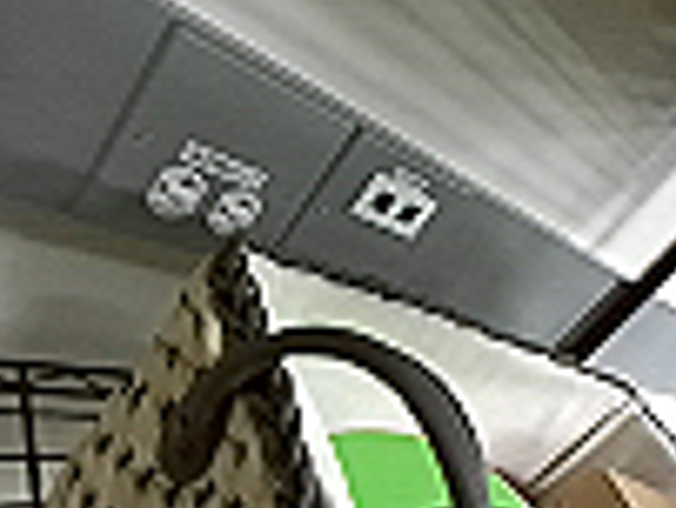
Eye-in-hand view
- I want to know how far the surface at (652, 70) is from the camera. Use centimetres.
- 53.9 centimetres
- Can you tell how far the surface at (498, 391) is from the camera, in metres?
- 0.400 metres
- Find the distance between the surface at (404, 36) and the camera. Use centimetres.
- 41.0 centimetres
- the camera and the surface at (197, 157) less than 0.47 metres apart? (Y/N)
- Y
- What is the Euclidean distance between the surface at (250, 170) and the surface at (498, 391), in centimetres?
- 21.8 centimetres
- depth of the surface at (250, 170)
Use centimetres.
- 36.5 centimetres
